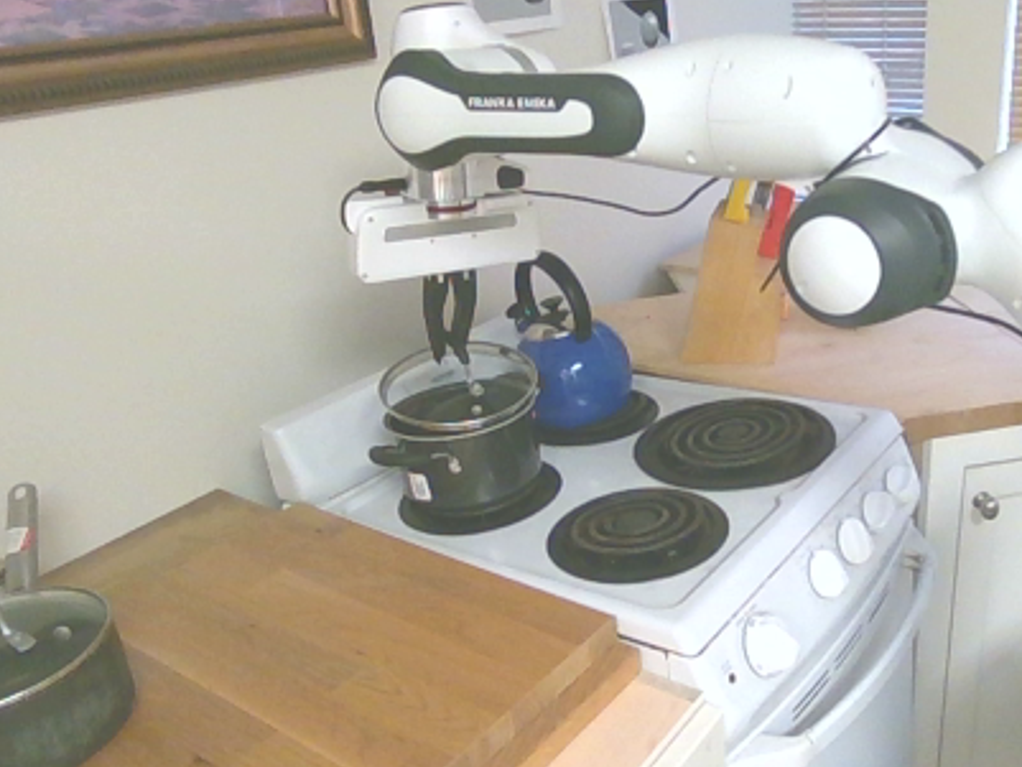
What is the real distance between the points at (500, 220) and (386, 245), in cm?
12.3
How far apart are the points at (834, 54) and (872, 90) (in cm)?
3.7
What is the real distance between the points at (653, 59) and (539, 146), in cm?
11.0
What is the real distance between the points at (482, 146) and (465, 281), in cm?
25.6
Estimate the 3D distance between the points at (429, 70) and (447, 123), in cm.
4.5
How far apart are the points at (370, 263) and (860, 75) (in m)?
0.512
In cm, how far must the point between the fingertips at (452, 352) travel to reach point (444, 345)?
2.2
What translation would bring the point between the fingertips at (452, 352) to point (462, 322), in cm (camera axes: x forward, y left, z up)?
-1.9, -1.4, 3.1
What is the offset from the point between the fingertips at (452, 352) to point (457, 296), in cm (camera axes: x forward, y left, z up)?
-3.3, -1.1, 5.7
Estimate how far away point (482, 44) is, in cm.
90.8
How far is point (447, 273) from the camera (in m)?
1.040
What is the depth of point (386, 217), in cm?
97.9
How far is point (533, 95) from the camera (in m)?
0.777
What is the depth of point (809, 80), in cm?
70.4
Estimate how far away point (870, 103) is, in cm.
70.7
